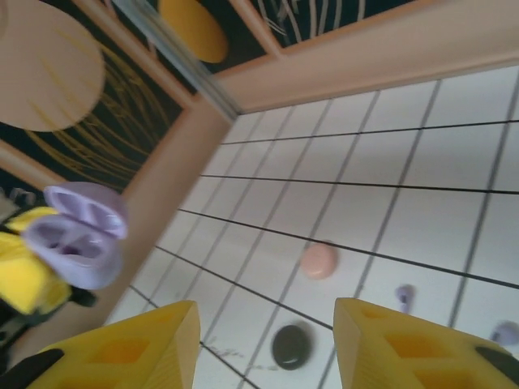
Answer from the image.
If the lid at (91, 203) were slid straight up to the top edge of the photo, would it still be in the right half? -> No
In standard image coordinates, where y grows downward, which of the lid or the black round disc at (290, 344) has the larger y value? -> The black round disc
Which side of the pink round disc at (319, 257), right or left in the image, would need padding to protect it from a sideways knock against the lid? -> Left
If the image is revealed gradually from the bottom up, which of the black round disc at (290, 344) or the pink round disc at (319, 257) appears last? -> The pink round disc
